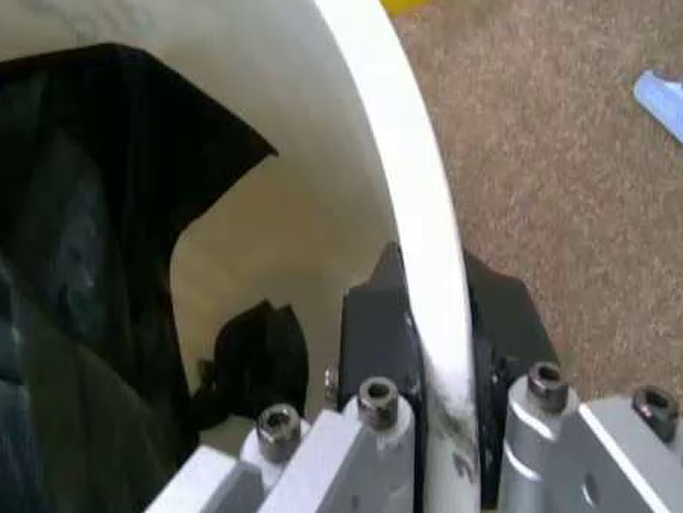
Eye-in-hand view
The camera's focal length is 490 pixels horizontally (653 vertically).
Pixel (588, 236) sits 33.4 centimetres from the camera.
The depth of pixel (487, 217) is 35.8 centimetres.
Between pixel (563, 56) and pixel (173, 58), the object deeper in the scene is pixel (563, 56).
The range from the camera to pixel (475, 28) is 39.0 centimetres.
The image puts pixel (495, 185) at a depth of 36.1 centimetres.
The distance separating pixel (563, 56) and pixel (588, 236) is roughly 10.7 centimetres.
